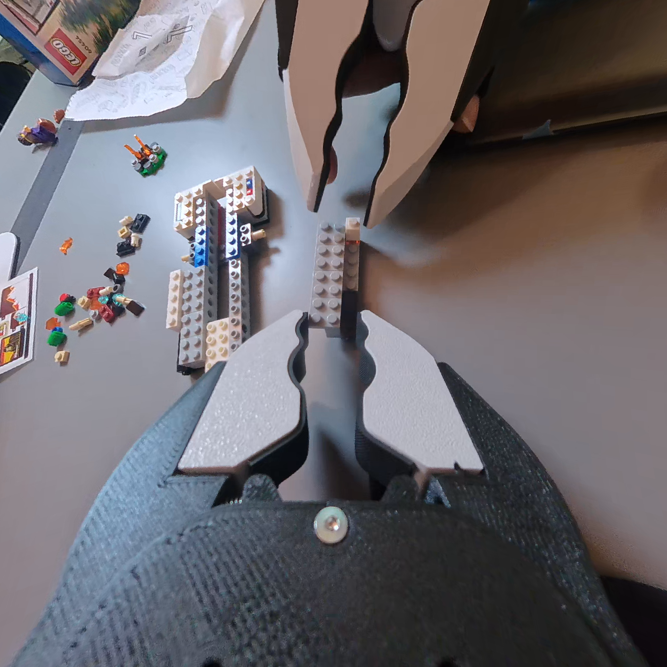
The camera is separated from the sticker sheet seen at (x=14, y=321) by 246 mm.
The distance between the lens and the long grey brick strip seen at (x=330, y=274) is 149 mm.
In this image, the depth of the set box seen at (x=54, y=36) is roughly 331 mm.
